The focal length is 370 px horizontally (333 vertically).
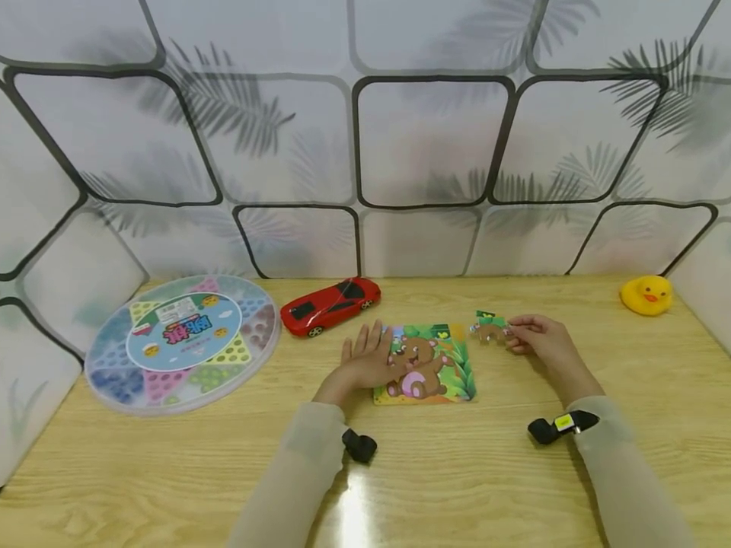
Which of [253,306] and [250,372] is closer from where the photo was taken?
[250,372]

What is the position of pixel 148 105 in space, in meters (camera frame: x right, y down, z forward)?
(-0.255, -0.220, 0.445)

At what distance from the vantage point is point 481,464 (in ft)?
1.454

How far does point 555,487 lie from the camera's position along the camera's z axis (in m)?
0.420

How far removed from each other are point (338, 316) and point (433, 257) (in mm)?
200

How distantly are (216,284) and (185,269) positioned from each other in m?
0.069

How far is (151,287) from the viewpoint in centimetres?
66.7

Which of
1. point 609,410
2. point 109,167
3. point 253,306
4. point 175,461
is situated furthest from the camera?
point 253,306

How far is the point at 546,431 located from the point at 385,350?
24.0 cm

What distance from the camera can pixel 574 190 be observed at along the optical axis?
535mm

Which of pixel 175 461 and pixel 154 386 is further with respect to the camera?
pixel 154 386

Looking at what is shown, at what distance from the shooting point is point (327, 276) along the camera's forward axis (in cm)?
68.4

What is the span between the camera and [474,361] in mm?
550

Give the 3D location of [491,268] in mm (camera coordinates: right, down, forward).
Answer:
(233, -11, 664)

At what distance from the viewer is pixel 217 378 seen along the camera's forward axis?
1.736 feet

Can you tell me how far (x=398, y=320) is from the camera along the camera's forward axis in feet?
2.002

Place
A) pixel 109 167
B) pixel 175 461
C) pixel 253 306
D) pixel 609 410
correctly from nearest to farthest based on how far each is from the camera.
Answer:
pixel 609 410
pixel 175 461
pixel 109 167
pixel 253 306

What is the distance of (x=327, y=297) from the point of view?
24.11 inches

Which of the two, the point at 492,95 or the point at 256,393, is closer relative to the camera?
the point at 492,95

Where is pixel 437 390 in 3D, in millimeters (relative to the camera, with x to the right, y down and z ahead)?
(102, 184, 514)

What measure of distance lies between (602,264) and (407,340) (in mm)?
411

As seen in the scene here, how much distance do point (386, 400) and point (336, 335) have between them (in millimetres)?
143

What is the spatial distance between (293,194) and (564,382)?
477 millimetres
